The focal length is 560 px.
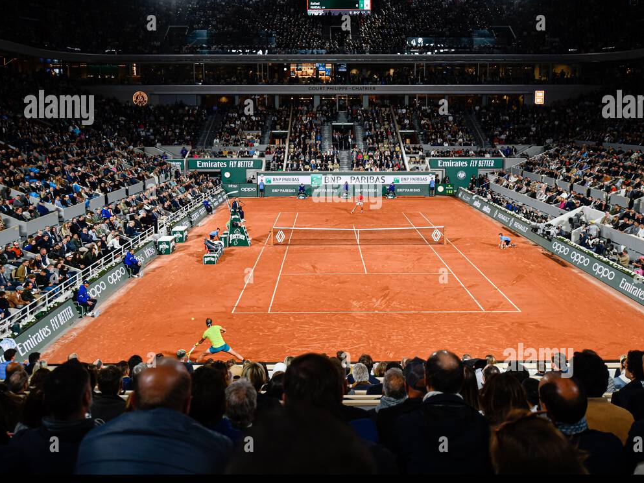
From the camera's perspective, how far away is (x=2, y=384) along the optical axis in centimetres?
822

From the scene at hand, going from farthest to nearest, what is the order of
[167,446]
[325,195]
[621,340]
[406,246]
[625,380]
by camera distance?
1. [325,195]
2. [406,246]
3. [621,340]
4. [625,380]
5. [167,446]

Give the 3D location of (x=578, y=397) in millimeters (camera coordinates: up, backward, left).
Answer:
(-1109, -3952, -1831)

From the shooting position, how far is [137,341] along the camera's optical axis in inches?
698

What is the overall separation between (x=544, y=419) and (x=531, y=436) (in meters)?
0.29

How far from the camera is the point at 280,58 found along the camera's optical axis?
6102 cm

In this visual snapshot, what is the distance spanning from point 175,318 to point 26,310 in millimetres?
4575

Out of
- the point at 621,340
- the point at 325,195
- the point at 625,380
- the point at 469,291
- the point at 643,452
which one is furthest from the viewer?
the point at 325,195

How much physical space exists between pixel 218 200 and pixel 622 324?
34.0 metres

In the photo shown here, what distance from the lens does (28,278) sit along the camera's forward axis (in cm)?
1941

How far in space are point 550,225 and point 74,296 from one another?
24.2m

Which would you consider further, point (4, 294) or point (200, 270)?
point (200, 270)

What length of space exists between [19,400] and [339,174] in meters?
44.5

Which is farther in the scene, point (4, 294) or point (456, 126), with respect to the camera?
point (456, 126)

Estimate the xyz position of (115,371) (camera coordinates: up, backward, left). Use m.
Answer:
(-1.50, -6.61, 2.37)

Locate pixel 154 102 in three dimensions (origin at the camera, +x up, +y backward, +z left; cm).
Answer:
(1554, -6300, 1875)

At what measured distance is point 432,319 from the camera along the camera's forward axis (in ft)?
63.7

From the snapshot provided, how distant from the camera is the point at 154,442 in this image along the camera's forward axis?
2.71 meters

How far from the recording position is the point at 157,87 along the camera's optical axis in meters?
62.0

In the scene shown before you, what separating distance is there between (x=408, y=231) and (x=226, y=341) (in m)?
19.8

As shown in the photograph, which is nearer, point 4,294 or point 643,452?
point 643,452

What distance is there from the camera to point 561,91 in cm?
6040

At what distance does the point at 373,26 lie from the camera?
6410 cm
